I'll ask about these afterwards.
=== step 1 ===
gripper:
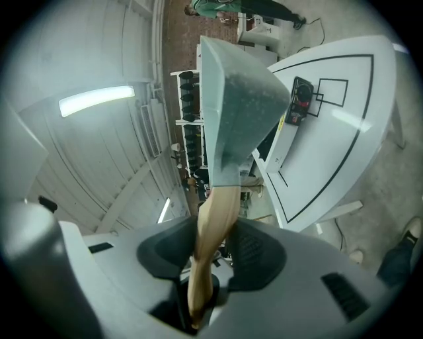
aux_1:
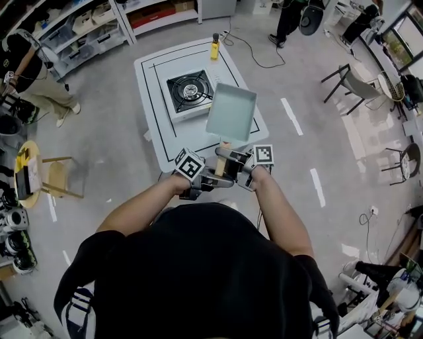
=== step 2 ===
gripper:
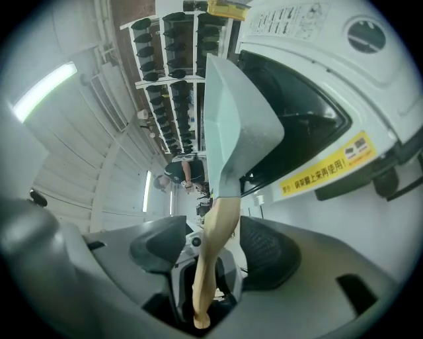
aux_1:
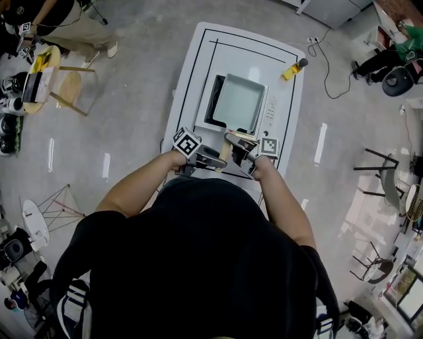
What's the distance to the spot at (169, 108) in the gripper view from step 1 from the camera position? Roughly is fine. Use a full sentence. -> From the lens, the spot at (169, 108) in the gripper view from step 1 is about 8 feet away.
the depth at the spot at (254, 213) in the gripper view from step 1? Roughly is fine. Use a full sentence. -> The camera sees the spot at (254, 213) in the gripper view from step 1 at a depth of 8 feet.
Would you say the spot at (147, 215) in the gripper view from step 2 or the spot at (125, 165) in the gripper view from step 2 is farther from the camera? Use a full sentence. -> Of the spot at (147, 215) in the gripper view from step 2 and the spot at (125, 165) in the gripper view from step 2, the one with the larger depth is the spot at (147, 215) in the gripper view from step 2.
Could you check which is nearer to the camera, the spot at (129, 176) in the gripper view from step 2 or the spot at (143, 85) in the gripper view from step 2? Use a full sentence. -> Weighing the spot at (129, 176) in the gripper view from step 2 against the spot at (143, 85) in the gripper view from step 2 for camera distance, the nearer is the spot at (143, 85) in the gripper view from step 2.
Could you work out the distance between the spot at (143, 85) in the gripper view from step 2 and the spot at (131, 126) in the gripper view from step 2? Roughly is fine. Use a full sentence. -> Measured in 3D, the distance from the spot at (143, 85) in the gripper view from step 2 to the spot at (131, 126) in the gripper view from step 2 is 5 feet.
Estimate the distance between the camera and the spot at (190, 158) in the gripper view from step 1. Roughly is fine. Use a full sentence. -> The spot at (190, 158) in the gripper view from step 1 sits 8 feet from the camera.
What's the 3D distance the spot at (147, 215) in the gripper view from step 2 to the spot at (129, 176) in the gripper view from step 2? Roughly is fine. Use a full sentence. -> In the real scene, the spot at (147, 215) in the gripper view from step 2 and the spot at (129, 176) in the gripper view from step 2 are separated by 5 feet, point to point.
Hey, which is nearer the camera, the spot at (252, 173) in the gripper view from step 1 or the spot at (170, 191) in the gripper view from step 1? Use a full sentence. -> Out of the spot at (252, 173) in the gripper view from step 1 and the spot at (170, 191) in the gripper view from step 1, closest to the camera is the spot at (252, 173) in the gripper view from step 1.
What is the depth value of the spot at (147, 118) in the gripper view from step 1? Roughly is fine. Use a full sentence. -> In camera coordinates, the spot at (147, 118) in the gripper view from step 1 has a depth of 6 feet.
